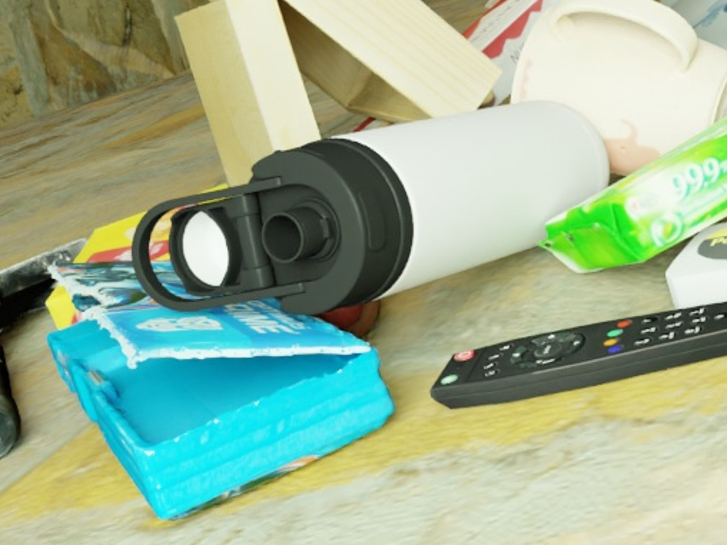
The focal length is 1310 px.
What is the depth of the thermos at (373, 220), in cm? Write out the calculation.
Edges: (135, 271), (607, 160)
True size across the view: about 20.7 cm
Apparent size = sqrt((607 - 135)^2 + (271 - 160)^2) = 485 px
Depth = focal length * true size / apparent size = 1310 * 20.7 / 485 = 55.9 cm
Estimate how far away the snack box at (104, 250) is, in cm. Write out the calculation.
Edges: (46, 308), (169, 216)
True size across the view: about 9.0 cm
Apparent size = sqrt((169 - 46)^2 + (308 - 216)^2) = 154 px
Depth = focal length * true size / apparent size = 1310 * 9.0 / 154 = 76.6 cm
